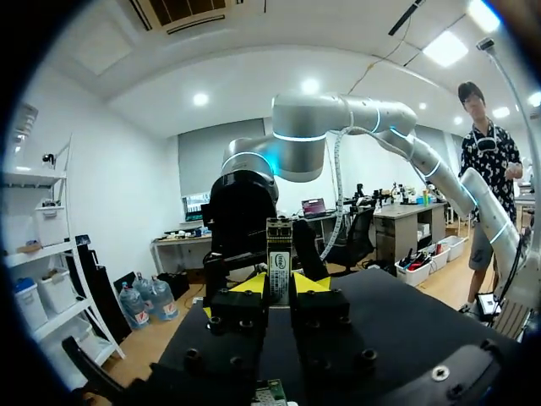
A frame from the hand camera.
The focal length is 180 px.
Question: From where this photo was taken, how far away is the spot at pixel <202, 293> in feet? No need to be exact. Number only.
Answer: 7

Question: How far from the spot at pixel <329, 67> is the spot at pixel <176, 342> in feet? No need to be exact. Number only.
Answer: 8

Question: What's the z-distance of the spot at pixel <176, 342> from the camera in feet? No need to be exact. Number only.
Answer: 1

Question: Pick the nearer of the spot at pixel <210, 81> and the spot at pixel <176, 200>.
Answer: spot at pixel <210, 81>

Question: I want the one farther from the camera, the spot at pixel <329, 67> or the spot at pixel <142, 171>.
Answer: spot at pixel <142, 171>

